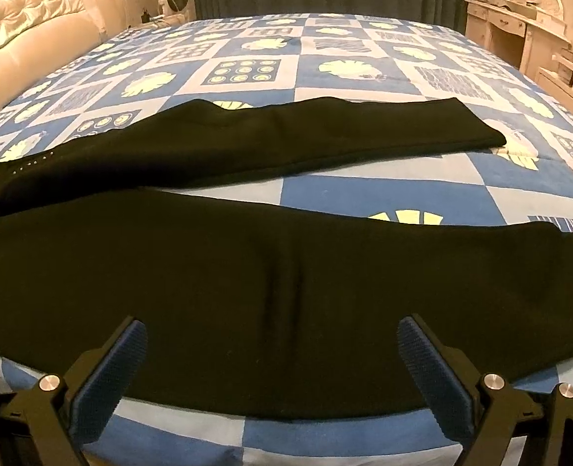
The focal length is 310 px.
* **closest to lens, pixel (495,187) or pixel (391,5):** Pixel (495,187)
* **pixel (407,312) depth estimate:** 18.8 centimetres
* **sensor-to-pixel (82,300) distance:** 19.8 centimetres
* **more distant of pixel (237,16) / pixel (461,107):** Pixel (237,16)
